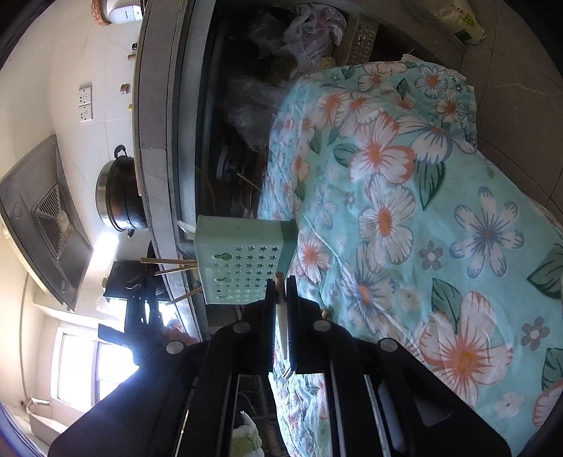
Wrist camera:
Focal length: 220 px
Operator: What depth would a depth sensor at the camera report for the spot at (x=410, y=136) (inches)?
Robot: Looking through the camera, the spot at (x=410, y=136) is about 4.8 in away.
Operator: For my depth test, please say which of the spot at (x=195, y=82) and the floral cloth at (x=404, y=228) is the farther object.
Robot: Comparing the spot at (x=195, y=82) with the floral cloth at (x=404, y=228), the object at greater depth is the spot at (x=195, y=82).
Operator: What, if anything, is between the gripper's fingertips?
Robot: A thin, light-coloured stick, like a chopstick, appears to be between the fingertips.
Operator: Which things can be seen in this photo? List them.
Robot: Floral cloth, perforated green holder, sticks, pot, range hood, wall outlets, plastic bags, window, black gripper
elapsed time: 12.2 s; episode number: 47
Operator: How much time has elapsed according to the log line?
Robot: The elapsed time is 12.2 s.
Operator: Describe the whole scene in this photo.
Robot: A wide-angle wrist camera looks over a kitchen, with black gripper fingers reaching in from the bottom edge. A patterned cloth covers the surface on the right, next to a perforated container. A metal pot, a range hood and a bright window can be seen on the left.
